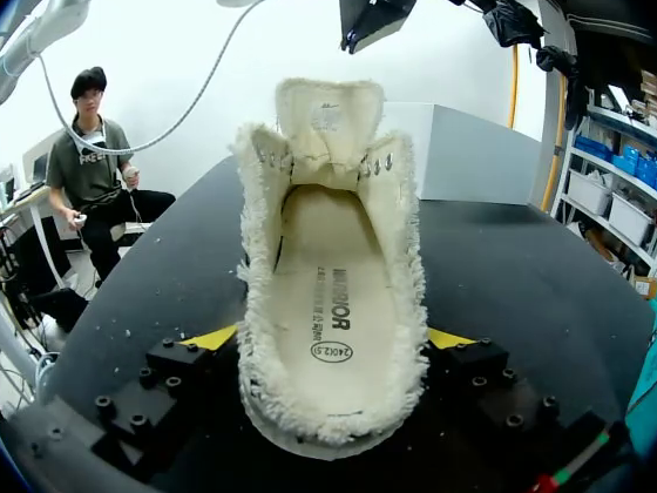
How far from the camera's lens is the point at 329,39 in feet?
3.633

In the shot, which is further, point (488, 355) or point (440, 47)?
point (440, 47)

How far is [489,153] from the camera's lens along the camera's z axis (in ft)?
1.038

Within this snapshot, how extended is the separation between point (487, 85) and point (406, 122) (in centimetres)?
176.0

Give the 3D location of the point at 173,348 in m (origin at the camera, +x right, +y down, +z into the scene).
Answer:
(-0.055, 0.036, 0.070)

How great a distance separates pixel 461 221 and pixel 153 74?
181.4 centimetres

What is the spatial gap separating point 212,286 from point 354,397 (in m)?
0.126

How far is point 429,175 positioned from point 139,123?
1774mm

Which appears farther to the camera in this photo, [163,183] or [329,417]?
[163,183]

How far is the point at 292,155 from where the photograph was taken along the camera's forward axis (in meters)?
0.170

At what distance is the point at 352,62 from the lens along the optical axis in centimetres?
120.7

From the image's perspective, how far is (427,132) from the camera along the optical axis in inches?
11.68

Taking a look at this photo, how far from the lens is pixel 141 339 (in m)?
0.110

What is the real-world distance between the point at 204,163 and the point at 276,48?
0.863 metres

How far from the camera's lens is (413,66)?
48.47 inches

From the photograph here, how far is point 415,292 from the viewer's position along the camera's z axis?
9.8 centimetres

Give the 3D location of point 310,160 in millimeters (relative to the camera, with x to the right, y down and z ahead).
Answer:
(-13, -63, 174)

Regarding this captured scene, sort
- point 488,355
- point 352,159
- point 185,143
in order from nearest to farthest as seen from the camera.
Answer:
point 488,355 < point 352,159 < point 185,143

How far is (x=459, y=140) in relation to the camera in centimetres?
30.0

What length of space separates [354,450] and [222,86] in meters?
1.650

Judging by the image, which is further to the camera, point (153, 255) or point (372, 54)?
point (372, 54)

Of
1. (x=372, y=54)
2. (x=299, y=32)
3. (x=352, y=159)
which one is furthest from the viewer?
(x=372, y=54)

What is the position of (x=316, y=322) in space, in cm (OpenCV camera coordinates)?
(-0.6, 3.5, 11.2)
